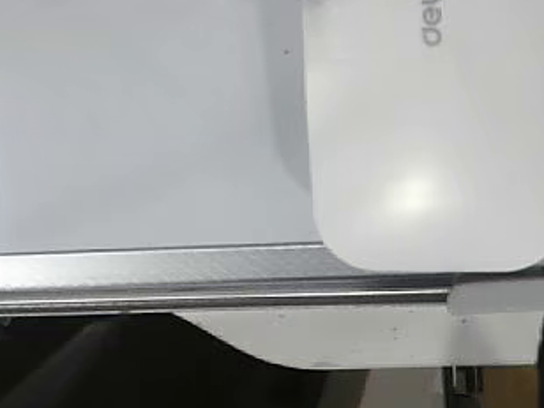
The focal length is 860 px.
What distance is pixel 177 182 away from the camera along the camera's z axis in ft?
0.82

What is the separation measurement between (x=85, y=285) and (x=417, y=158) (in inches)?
4.45

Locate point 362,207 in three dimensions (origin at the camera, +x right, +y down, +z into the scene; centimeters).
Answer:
(2.2, 0.1, 21.0)

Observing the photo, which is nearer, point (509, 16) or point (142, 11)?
point (509, 16)

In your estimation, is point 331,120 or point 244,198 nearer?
point 331,120

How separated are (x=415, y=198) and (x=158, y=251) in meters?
0.09

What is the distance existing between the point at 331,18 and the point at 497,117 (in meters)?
0.04

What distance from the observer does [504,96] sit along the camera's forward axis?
0.20 metres

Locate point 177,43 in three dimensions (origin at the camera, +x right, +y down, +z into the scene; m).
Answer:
(-0.026, -0.045, 0.244)

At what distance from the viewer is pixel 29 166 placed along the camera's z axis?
261 millimetres

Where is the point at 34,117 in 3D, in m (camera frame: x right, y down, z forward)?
(-0.068, -0.025, 0.257)

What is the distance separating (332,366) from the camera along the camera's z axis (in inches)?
10.33

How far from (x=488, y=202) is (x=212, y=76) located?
86mm

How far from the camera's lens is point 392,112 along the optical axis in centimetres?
20.1

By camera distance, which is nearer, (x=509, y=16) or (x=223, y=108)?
(x=509, y=16)

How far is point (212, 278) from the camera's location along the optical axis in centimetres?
25.3

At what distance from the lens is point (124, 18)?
0.25 metres

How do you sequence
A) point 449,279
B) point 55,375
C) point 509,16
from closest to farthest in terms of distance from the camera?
point 55,375 → point 509,16 → point 449,279

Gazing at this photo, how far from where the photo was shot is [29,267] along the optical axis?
0.872 feet

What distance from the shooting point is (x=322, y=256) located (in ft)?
0.80

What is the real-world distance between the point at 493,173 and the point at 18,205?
142 millimetres

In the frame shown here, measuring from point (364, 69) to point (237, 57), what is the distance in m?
0.05

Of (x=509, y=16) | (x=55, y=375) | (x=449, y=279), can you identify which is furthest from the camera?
(x=449, y=279)
